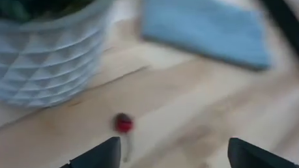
Query: How far are the tips of the gripper jaws from the lone cherry at column 123, row 123? Roughly is fine. Write numbers in words.
Result: twelve centimetres
